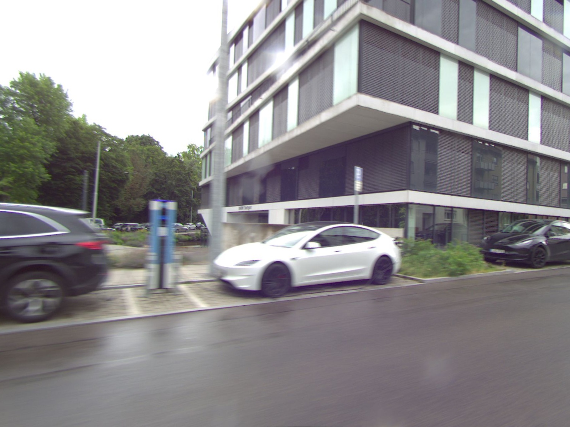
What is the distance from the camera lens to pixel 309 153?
928 inches

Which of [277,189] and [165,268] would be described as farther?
[277,189]

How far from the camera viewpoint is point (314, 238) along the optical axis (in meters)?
7.32

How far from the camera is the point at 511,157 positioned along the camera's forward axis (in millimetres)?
19988

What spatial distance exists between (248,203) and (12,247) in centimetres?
2649

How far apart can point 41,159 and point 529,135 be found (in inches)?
2062

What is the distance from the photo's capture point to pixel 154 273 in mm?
6900

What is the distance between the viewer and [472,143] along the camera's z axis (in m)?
18.2

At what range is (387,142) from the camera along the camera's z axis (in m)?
16.9

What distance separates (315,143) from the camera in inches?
850

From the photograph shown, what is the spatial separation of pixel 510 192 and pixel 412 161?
826 cm

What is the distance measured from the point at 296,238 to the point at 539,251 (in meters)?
9.46

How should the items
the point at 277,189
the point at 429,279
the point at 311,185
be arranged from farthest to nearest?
the point at 277,189
the point at 311,185
the point at 429,279

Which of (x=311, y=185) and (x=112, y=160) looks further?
(x=112, y=160)

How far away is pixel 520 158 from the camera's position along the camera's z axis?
2027 centimetres

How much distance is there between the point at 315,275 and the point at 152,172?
60.8 meters

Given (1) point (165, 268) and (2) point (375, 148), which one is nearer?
(1) point (165, 268)

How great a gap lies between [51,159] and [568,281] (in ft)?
189

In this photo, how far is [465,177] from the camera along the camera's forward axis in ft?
58.6

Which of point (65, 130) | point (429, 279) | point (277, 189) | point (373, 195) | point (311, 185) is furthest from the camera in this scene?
point (65, 130)

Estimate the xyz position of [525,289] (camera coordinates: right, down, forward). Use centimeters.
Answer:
(521, 158, 733)

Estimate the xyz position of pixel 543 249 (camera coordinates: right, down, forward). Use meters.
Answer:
(8.91, 1.19, 11.66)

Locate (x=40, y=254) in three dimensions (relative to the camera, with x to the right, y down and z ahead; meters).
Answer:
(-3.53, 0.58, 5.25)
